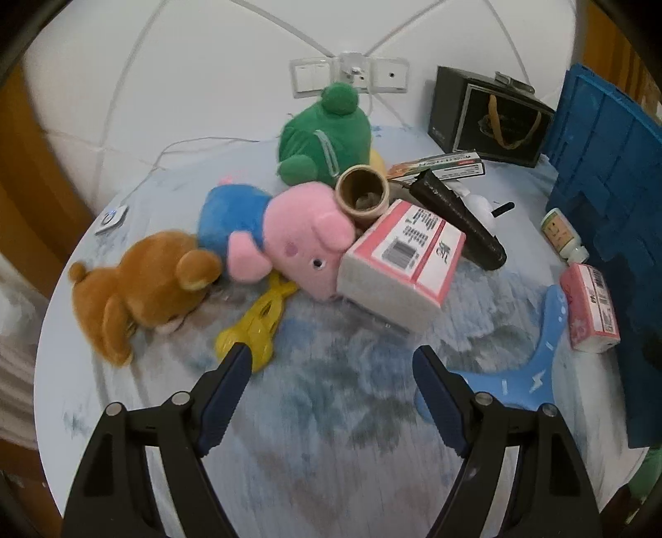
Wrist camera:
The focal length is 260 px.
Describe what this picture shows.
Two black gripper jaws reach over a pale patterned table holding plush toys, a yellow object, pink and white packs, a cardboard tube, a small bottle and other items, with a blue plastic container at the right and wall sockets behind.

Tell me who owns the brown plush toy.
Can't tell from the photo.

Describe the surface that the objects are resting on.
They are on a rounded white table with a blue-grey floral-looking pattern.

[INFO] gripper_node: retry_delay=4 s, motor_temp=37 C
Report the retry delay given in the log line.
The retry delay is 4 s.

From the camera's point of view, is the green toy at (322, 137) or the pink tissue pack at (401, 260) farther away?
the green toy

